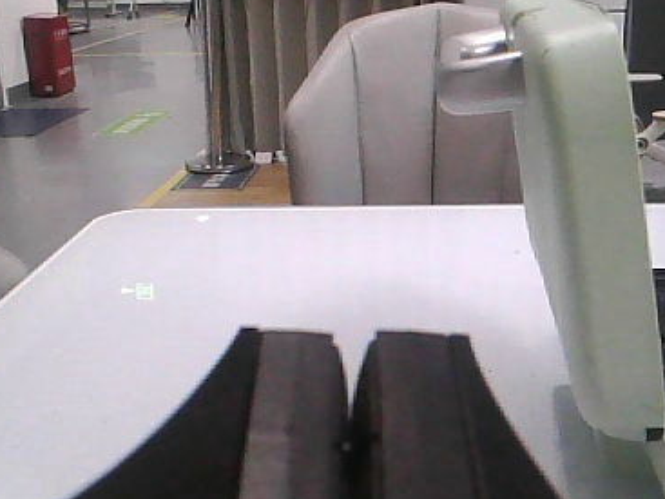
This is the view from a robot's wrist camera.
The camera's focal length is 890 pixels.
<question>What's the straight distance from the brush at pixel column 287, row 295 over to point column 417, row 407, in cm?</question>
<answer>not in this picture</answer>
<question>From the camera's point of view, is the counter at pixel column 229, row 303 or point column 582, row 262 farther away?</question>
<answer>the counter at pixel column 229, row 303</answer>
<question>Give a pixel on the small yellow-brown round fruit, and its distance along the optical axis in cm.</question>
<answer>not in frame</answer>
